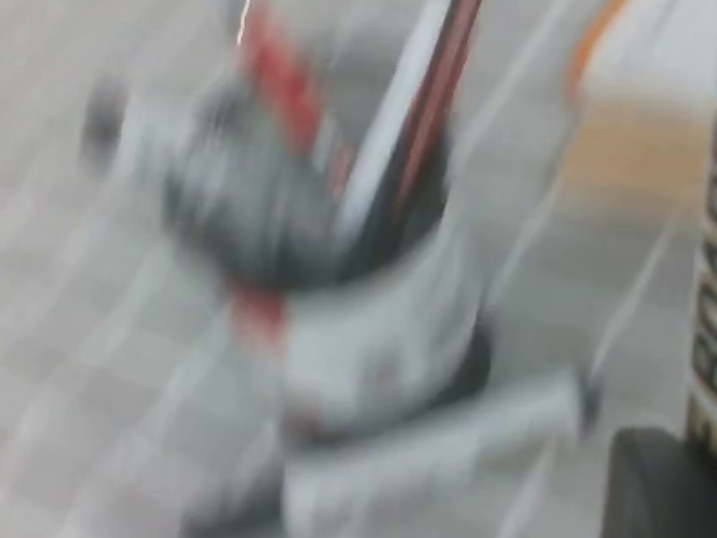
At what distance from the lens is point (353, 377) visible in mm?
324

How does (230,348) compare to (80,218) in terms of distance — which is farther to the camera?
(80,218)

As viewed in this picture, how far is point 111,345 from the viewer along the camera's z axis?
43.1 centimetres

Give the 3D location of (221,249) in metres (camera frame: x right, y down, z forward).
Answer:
(-0.039, -0.006, 0.309)

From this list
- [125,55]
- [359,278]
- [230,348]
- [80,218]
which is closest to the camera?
[359,278]

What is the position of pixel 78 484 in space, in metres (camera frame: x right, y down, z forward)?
(-0.100, 0.077, 0.387)

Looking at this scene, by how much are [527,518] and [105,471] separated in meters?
0.153

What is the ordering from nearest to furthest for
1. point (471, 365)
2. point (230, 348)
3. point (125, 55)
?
point (471, 365), point (230, 348), point (125, 55)

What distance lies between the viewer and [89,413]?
408 millimetres

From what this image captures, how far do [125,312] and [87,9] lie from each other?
24.6 cm

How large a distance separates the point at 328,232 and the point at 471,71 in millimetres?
207

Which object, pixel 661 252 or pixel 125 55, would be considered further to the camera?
pixel 125 55

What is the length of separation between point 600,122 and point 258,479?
7.44 inches

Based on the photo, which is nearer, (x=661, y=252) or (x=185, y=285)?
(x=661, y=252)

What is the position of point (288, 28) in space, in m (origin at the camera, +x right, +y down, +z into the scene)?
(-0.035, -0.119, 0.548)

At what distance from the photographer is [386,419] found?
0.338 metres

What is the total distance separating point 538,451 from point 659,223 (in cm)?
10.2

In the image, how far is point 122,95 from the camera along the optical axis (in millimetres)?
551

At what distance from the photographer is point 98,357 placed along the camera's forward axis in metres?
0.428

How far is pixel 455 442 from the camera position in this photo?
13.44 inches

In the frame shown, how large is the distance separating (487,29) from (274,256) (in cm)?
23.7

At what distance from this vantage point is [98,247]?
1.559ft

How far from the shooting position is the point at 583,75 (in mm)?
441
